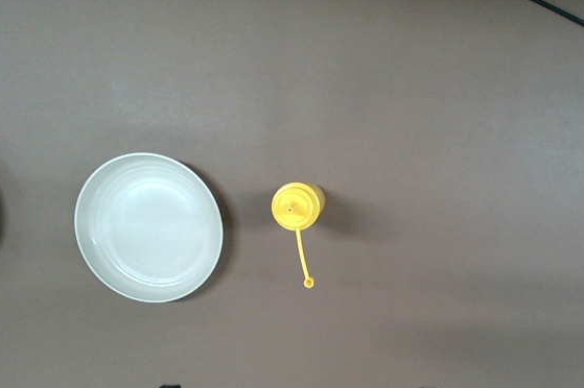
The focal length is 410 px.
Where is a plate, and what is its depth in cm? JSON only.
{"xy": [147, 216], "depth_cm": 54.4}
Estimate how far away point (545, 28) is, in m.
0.485
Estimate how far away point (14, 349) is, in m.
0.594
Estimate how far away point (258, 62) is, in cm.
50.8
